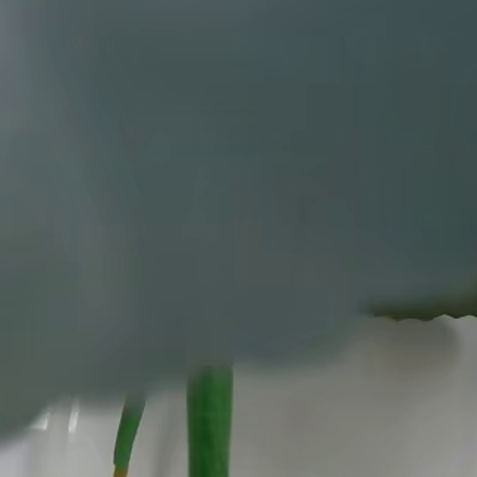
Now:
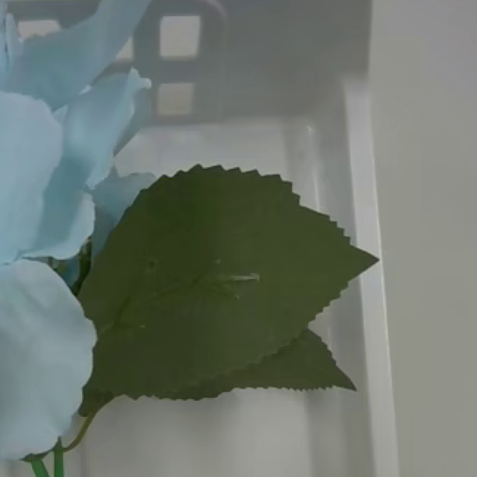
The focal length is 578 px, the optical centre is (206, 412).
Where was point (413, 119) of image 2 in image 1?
out of view
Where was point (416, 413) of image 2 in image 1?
out of view
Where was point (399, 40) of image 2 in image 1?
out of view
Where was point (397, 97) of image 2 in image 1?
out of view
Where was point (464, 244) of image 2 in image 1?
out of view
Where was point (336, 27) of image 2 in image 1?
out of view
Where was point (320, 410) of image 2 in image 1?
out of view
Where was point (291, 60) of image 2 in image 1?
out of view
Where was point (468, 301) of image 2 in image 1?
out of view
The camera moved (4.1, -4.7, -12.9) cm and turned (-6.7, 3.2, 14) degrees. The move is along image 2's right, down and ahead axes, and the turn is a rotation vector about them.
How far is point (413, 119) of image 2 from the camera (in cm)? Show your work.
In image 1: out of view, so can't triangulate
Estimated depth: about 29.9 cm
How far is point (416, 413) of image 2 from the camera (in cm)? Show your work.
In image 1: out of view, so can't triangulate
Estimated depth: about 31.0 cm
